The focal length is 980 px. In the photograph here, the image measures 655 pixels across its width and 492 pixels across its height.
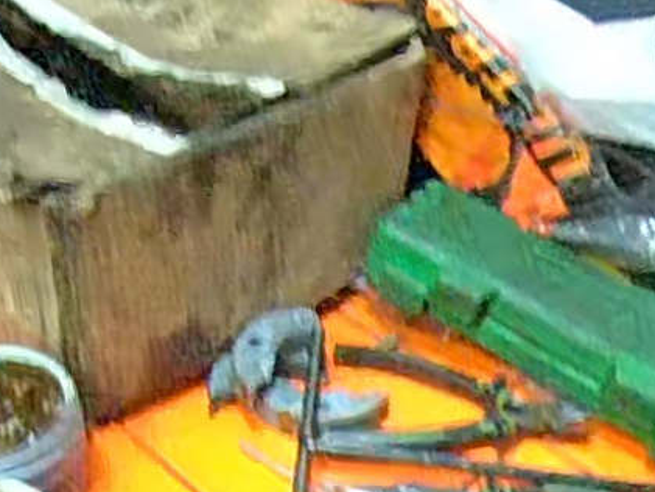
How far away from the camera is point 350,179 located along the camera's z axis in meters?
0.750

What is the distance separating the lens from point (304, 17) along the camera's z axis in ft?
2.569

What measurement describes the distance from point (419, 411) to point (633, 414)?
0.448 ft

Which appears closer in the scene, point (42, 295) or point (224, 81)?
point (42, 295)

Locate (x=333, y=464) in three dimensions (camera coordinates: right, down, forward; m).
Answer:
(0.004, 0.137, 0.617)

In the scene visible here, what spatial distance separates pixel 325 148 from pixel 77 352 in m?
0.238

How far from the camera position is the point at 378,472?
2.017ft

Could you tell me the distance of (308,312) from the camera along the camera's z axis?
69.2 cm

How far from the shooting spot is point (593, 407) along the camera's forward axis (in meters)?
0.646

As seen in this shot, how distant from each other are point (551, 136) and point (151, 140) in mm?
281

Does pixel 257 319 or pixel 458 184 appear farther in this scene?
pixel 458 184

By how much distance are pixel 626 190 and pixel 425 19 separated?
7.82 inches

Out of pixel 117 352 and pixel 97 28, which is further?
pixel 97 28

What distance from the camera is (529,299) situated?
0.669 m

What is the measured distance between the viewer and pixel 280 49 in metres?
0.795

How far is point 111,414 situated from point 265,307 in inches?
5.07

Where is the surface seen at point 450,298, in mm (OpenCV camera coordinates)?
(84, 36, 671)

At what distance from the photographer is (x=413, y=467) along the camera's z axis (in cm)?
61.5

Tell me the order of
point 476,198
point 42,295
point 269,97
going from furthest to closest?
point 476,198 > point 269,97 > point 42,295

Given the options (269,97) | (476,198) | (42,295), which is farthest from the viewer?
(476,198)

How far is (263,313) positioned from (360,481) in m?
0.141

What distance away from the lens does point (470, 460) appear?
63.0 centimetres

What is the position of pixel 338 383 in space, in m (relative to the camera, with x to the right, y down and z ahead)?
(0.007, 0.093, 0.666)
